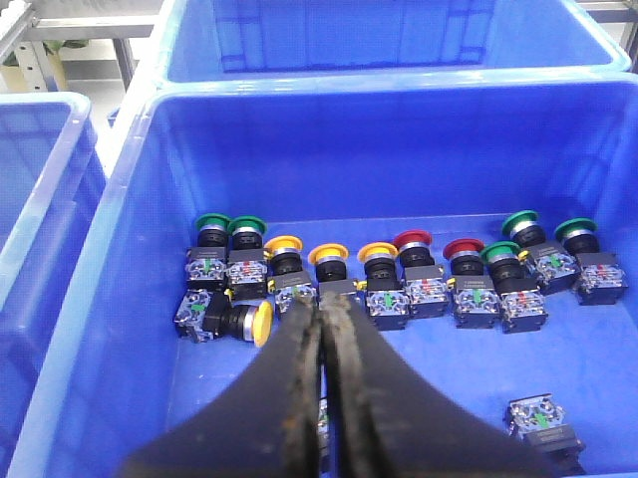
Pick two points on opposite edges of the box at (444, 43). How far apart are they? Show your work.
Actual size ≈ 42.8 cm
Opposite edges: (159, 43), (615, 43)
Size in pixels = 615 − 159 = 456 px
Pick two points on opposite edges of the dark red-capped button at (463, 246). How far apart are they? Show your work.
Actual size ≈ 3.7 cm
Opposite edges: (443, 251), (483, 242)
Size in pixels = √((483 − 443)² + (251 − 242)²) = 41 px
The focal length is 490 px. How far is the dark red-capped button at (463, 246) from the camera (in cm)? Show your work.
Distance = focal length × actual size ÷ size in pixels = 490 × 3.7 ÷ 41 = 44.2 cm
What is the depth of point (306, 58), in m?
0.688
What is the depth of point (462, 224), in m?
0.513
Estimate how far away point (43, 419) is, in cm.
21.9
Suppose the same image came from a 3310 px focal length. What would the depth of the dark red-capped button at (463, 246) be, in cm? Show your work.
Distance = focal length × actual size ÷ size in pixels = 3310 × 3.7 ÷ 41 = 298.7 cm
